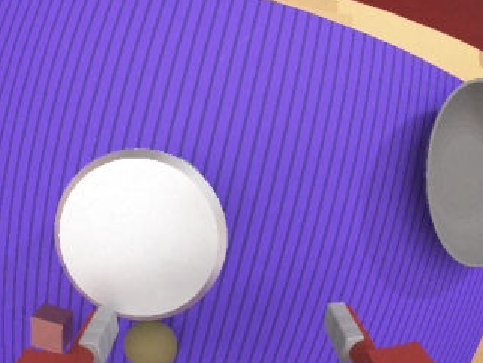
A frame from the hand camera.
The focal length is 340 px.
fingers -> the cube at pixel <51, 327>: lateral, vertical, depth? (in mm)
Head 123 mm left, 65 mm down and 68 mm forward.
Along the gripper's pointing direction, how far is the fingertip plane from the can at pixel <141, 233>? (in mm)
About 7 mm.
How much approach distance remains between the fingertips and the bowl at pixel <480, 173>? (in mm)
Estimated 137 mm.
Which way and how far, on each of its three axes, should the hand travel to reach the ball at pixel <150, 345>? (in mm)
Head 47 mm left, 69 mm down and 63 mm forward.
